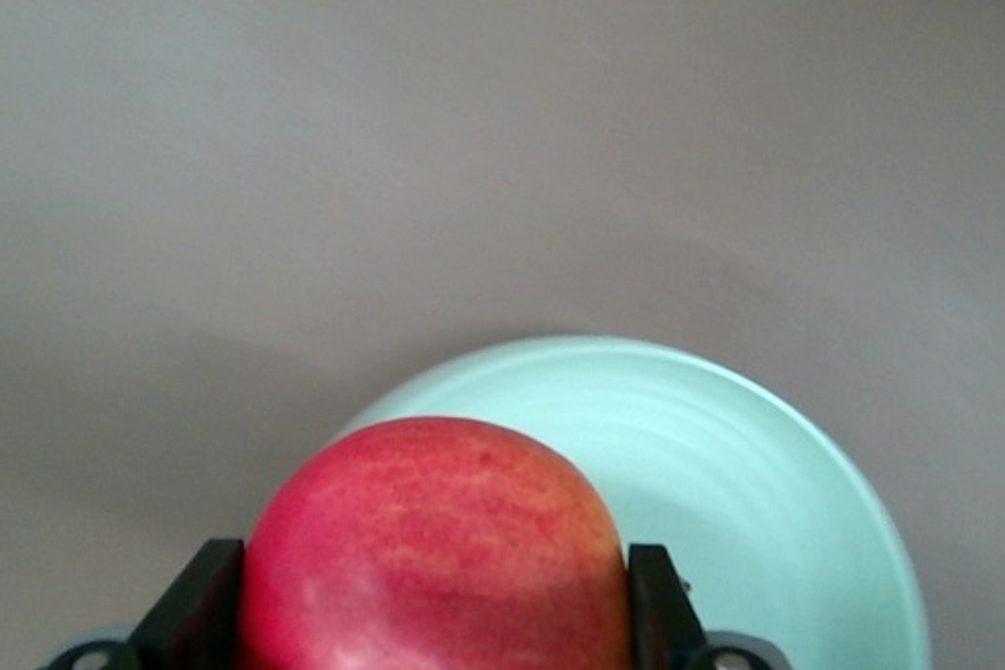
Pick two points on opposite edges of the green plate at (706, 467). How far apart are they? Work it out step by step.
True size ≈ 17.7 cm
Opposite edges: (459, 357), (924, 614)
Apparent size = √((924 - 459)² + (614 - 357)²) = 531 px
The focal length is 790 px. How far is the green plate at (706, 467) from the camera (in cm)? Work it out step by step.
Distance = focal length × true size / apparent size = 790 × 17.7 / 531 = 26.3 cm
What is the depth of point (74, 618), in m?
0.29
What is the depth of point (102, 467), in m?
0.29
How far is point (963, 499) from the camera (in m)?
0.29
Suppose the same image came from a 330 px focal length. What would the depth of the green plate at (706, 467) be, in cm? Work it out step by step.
Distance = focal length × true size / apparent size = 330 × 17.7 / 531 = 11.0 cm
